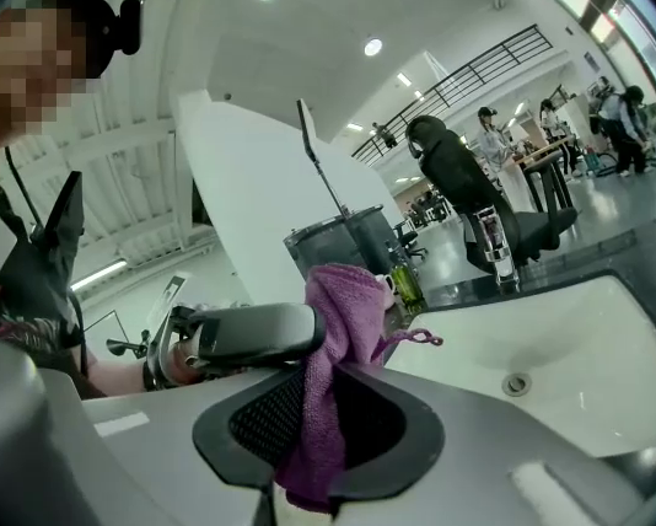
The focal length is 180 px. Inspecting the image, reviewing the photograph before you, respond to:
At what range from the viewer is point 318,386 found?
0.096 meters

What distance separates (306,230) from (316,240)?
113 millimetres

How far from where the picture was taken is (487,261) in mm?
759

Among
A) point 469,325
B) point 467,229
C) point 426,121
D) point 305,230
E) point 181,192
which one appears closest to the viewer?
point 469,325

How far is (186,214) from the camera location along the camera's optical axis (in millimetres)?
2300

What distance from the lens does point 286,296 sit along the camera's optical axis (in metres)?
1.032

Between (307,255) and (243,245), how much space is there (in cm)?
46.2

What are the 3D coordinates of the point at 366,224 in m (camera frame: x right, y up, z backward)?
(0.416, 0.416, -1.968)

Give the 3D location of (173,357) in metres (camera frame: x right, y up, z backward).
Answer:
(-0.114, -0.069, -0.103)

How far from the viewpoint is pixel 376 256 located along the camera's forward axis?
1961 millimetres

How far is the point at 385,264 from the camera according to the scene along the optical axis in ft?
6.366

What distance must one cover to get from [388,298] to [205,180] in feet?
4.041

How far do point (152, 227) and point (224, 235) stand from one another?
2425mm

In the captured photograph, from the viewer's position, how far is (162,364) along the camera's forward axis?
0.322ft

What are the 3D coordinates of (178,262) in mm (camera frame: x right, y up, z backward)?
(-2914, 35, -3032)

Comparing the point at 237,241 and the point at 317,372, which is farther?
the point at 237,241

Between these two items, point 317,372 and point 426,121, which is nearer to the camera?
point 317,372

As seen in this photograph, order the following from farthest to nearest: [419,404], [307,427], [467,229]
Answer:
1. [467,229]
2. [307,427]
3. [419,404]

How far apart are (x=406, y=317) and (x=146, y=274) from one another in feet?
14.178

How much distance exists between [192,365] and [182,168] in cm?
238.3

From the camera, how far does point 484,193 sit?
64.5cm

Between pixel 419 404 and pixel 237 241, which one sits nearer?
pixel 419 404

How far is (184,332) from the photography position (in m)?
0.111
